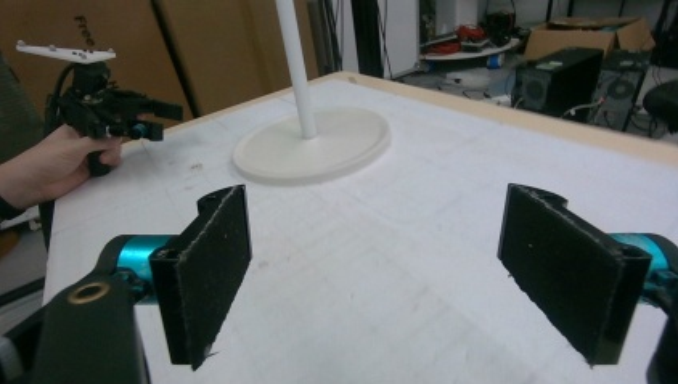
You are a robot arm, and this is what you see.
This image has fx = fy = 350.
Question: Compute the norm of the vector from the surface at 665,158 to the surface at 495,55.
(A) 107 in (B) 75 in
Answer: (A)

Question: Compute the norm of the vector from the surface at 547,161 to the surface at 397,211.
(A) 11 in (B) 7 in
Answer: (B)

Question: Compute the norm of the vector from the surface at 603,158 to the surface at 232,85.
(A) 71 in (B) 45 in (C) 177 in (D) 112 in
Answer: (A)

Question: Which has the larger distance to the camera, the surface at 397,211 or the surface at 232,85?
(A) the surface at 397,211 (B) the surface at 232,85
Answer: (B)

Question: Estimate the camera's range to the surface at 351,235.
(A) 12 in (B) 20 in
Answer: (A)

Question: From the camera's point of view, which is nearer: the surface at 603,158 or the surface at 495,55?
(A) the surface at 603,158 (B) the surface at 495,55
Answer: (A)

